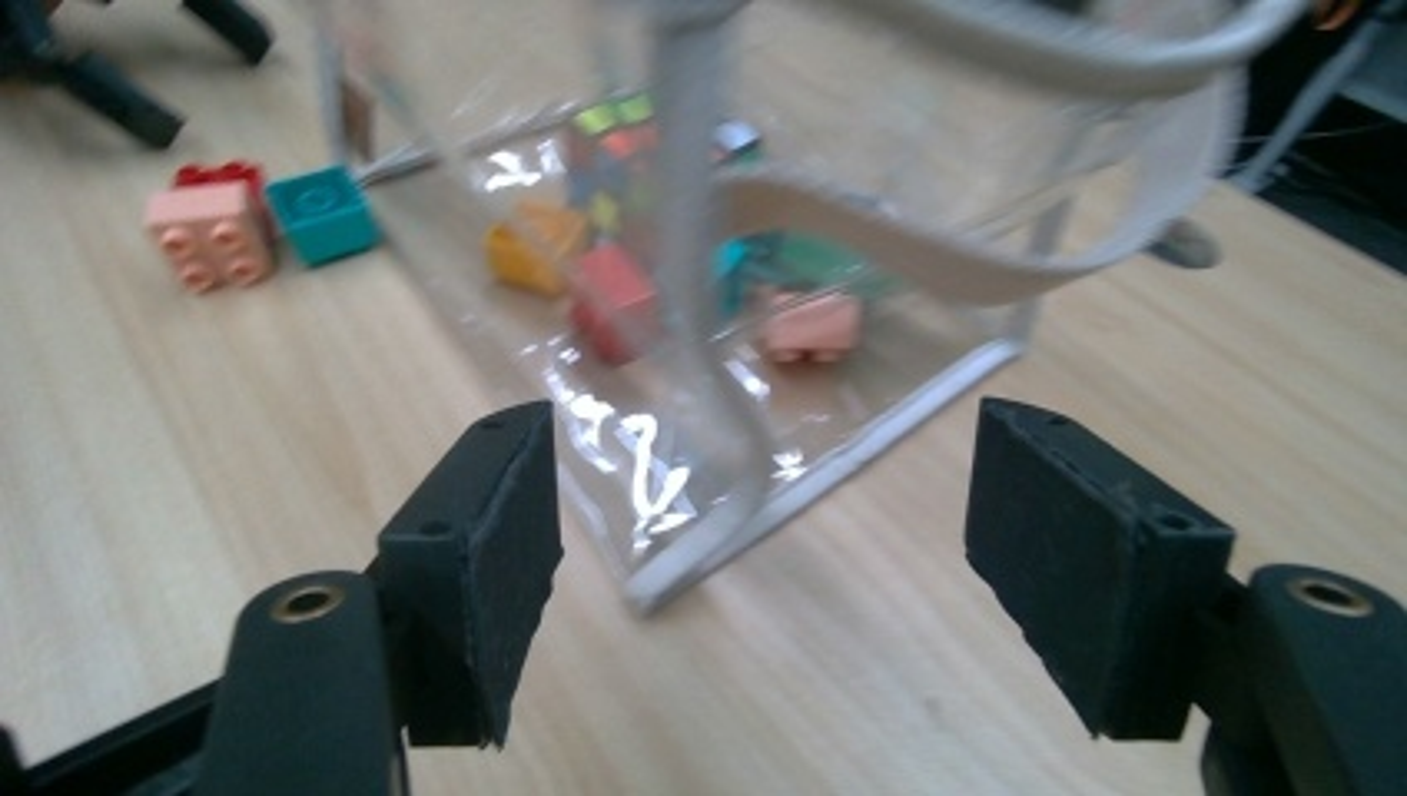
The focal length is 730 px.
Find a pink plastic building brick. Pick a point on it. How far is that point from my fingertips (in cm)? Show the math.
Where the fingertips would meet: at (759, 440), depth ≈ 11.2 cm
Pink plastic building brick: at (204, 223), depth ≈ 25.9 cm
Forward = object depth - fingertip depth = 25.9 - 11.2 = 14.7 cm
Right of the fingertips ≈ -18.9 cm
Down from the fingertips ≈ -7.0 cm
Straight-line distance = √(forward² + right² + down²) = √(14.7² + (-18.9)² + (-7.0)²) = 24.9 cm
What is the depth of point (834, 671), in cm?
21.5
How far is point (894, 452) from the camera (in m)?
0.268
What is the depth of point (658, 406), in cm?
26.8
